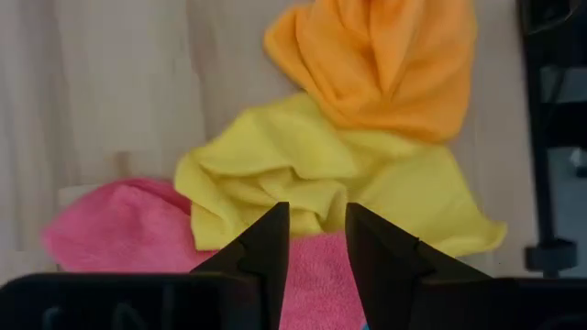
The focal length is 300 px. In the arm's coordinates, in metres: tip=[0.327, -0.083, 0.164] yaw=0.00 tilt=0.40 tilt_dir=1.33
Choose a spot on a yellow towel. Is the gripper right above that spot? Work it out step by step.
Yellow towel: at (276, 174)
Spot straight below the gripper: (289, 195)
Offset right in the picture ≈ -0.013 m
Offset up in the picture ≈ 0.020 m
Picture right, in the arm's axes = (cos(yaw), sin(yaw)) = (cos(0.00), sin(0.00)) = (1.000, 0.000)
Picture up, in the arm's axes = (-sin(yaw), cos(yaw)) = (0.000, 1.000)
Move = offset right · picture right + offset up · picture up = -0.013 · (1.000, 0.000) + 0.020 · (0.000, 1.000) = (-0.013, 0.020) m
Goal = tip + move = (0.327, -0.083) + (-0.013, 0.020) = (0.314, -0.063) m
Length of the move = √((-0.013)² + 0.020²) = 0.024 m
Lined up (within 0.02 m)? 0.024 ≥ 0.02, so no
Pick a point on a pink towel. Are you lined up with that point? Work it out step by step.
Pink towel: at (312, 276)
Spot straight below the gripper: (289, 195)
Offset right in the picture ≈ 0.013 m
Offset up in the picture ≈ -0.057 m
Picture right, in the arm's axes = (cos(yaw), sin(yaw)) = (cos(0.00), sin(0.00)) = (1.000, 0.000)
Picture up, in the arm's axes = (-sin(yaw), cos(yaw)) = (0.000, 1.000)
Move = offset right · picture right + offset up · picture up = 0.013 · (1.000, 0.000) + (-0.057) · (0.000, 1.000) = (0.013, -0.057) m
Goal = tip + move = (0.327, -0.083) + (0.013, -0.057) = (0.340, -0.140) m
Length of the move = √(0.013² + (-0.057)²) = 0.058 m
Lined up (within 0.02 m)? 0.058 ≥ 0.02, so no
